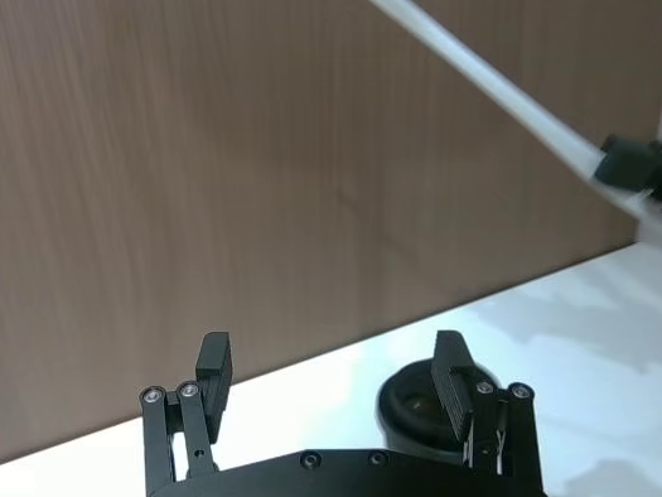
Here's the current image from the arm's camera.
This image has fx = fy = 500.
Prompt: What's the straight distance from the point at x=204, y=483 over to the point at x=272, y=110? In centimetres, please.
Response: ~36 centimetres

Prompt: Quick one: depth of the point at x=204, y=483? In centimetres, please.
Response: ~11 centimetres

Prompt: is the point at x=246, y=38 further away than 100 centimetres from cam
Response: No

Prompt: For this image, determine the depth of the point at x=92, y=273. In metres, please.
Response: ~0.38 metres

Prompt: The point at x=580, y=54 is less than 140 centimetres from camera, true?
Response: Yes

